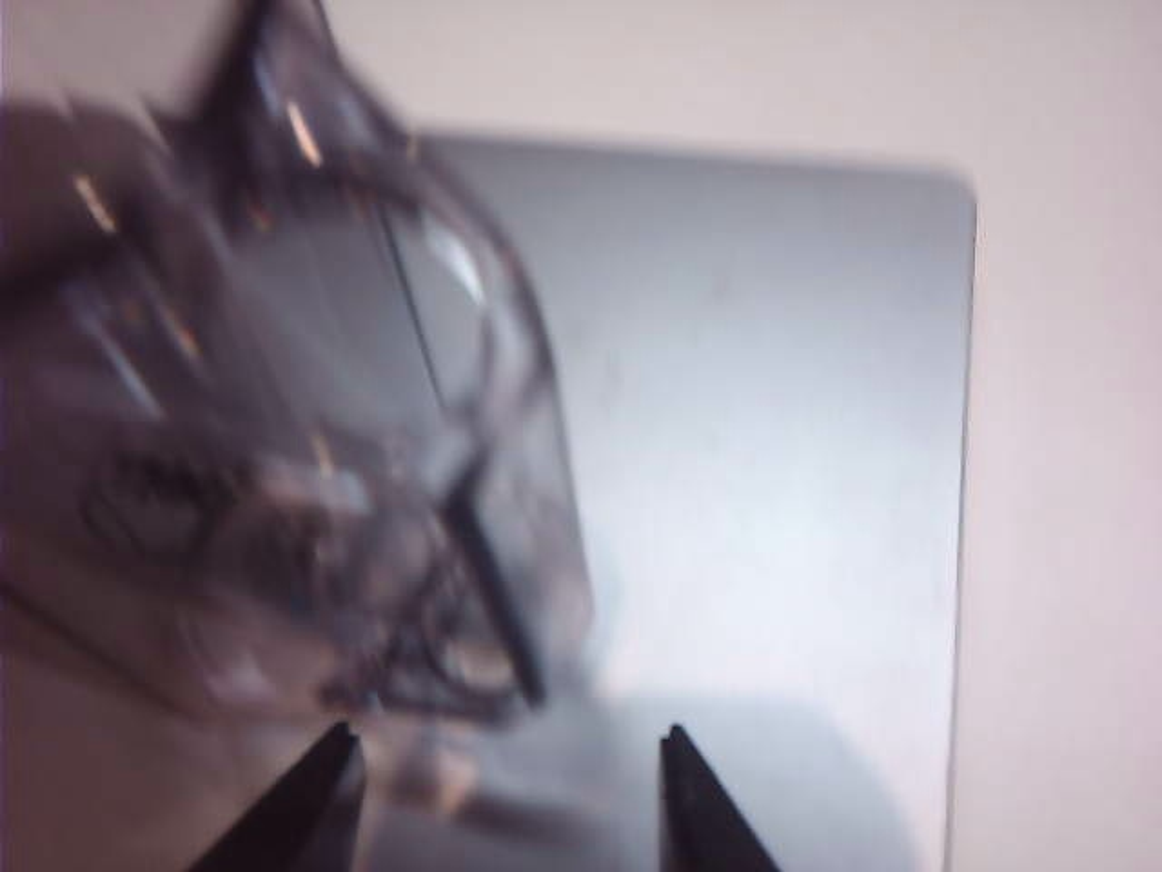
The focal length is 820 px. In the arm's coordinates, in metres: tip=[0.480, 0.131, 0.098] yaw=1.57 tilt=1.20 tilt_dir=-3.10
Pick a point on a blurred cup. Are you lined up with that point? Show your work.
Blurred cup: at (311, 456)
Spot straight below the gripper: (565, 841)
Gap right in the image ≈ -0.057 m
Gap up in the image ≈ 0.075 m
Image right, in the arm's axes = (cos(yaw), sin(yaw)) = (cos(1.57), sin(1.57)) = (0.001, 1.000)
Image up, in the arm's axes = (-sin(yaw), cos(yaw)) = (-1.000, 0.001)
Move = gap right * image right + gap up * image up = -0.057 * (0.001, 1.000) + 0.075 * (-1.000, 0.001) = (-0.075, -0.057) m
New position = tip + move = (0.480, 0.131) + (-0.075, -0.057) = (0.405, 0.074) m
Distance to move = sqrt((-0.075)^2 + (-0.057)^2) = 0.094 m
Lined up (within 0.02 m)? 0.094 >= 0.02, so no
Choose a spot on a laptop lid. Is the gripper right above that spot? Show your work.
Laptop lid: at (763, 418)
Spot straight below the gripper: (565, 841)
Gap right in the image ≈ 0.039 m
Gap up in the image ≈ 0.077 m
Image right, in the arm's axes = (cos(yaw), sin(yaw)) = (cos(1.57), sin(1.57)) = (0.001, 1.000)
Image up, in the arm's axes = (-sin(yaw), cos(yaw)) = (-1.000, 0.001)
Move = gap right * image right + gap up * image up = 0.039 * (0.001, 1.000) + 0.077 * (-1.000, 0.001) = (-0.077, 0.039) m
New position = tip + move = (0.480, 0.131) + (-0.077, 0.039) = (0.403, 0.170) m
Distance to move = sqrt((-0.077)^2 + 0.039^2) = 0.086 m
Lined up (within 0.02 m)? 0.086 >= 0.02, so no
